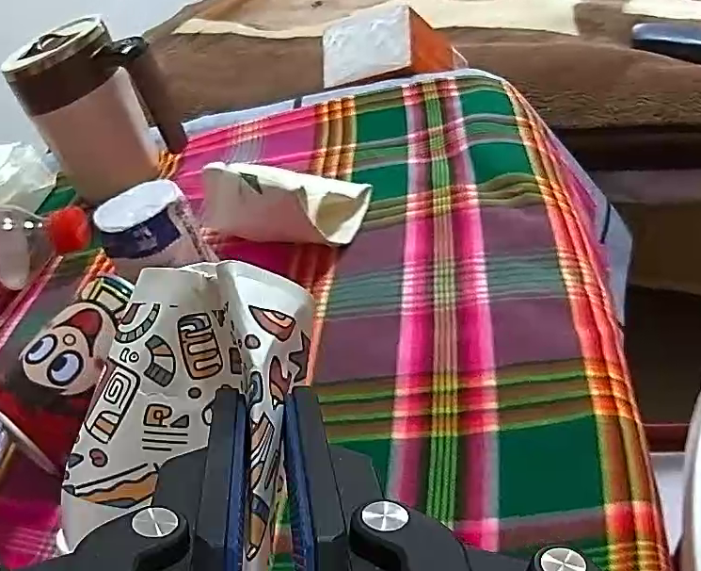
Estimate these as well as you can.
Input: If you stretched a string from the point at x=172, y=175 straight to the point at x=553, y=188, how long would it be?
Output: The direct distance between the point at x=172, y=175 and the point at x=553, y=188 works out to 267 millimeters.
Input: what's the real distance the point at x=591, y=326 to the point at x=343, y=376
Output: Measured in 3D, the distance from the point at x=591, y=326 to the point at x=343, y=376 is 104 millimeters.
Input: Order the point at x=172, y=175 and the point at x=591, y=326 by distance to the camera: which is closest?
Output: Measured from the camera, the closer of the point at x=172, y=175 and the point at x=591, y=326 is the point at x=591, y=326.
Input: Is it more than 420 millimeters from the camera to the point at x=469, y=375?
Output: No.
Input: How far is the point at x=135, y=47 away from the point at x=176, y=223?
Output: The straight-line distance between the point at x=135, y=47 and the point at x=176, y=223 is 157 millimeters.
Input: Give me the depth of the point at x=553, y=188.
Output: The point at x=553, y=188 appears at a camera distance of 300 millimeters.
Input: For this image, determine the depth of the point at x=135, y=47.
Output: Looking through the camera, the point at x=135, y=47 is about 342 millimeters away.
